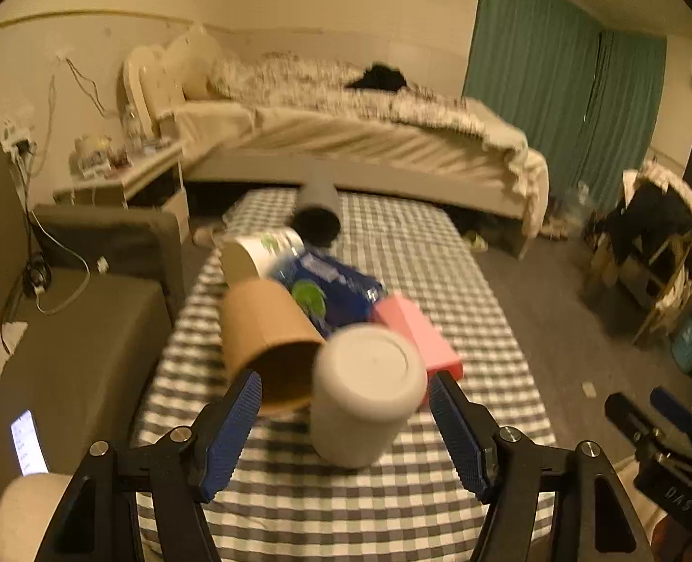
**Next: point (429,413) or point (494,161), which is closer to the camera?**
Point (429,413)

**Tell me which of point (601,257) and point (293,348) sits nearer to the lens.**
Point (293,348)

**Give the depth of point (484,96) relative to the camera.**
2.30m

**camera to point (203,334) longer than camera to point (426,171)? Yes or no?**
No

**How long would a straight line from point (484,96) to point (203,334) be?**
3.10m

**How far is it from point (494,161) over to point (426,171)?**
0.35m

